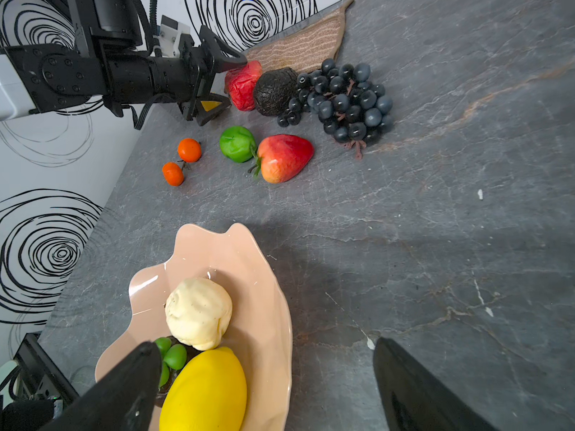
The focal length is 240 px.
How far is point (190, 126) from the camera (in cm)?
56.5
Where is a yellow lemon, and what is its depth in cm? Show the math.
Location: (205, 401)
Edges: (170, 389), (246, 389)
Size in pixels = 246 - 170 = 76 px
Physical size: about 6.6 cm
Distance = focal length * physical size / size in pixels = 240 * 6.6 / 76 = 20.8 cm
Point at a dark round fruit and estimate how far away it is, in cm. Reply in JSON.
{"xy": [361, 74], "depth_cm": 27.0}
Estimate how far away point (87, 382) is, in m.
0.387
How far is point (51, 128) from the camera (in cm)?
61.6
